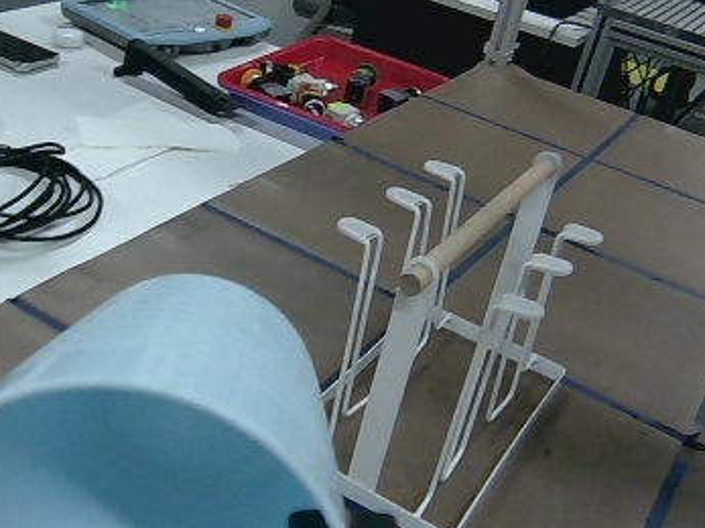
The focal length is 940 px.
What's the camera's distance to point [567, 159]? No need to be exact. 47 in.
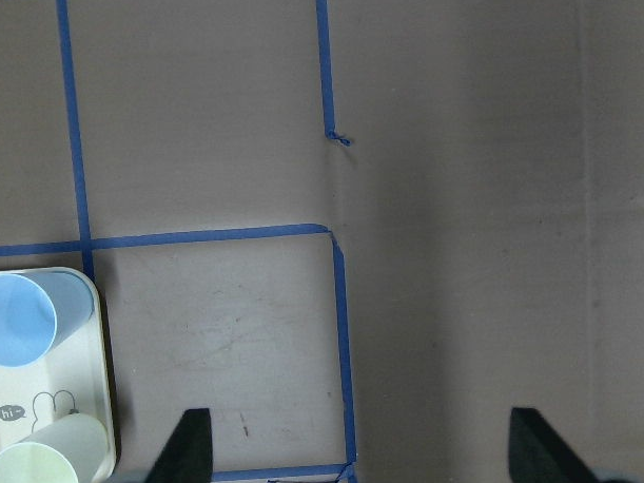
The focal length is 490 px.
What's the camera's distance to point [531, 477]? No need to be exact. 5 in.
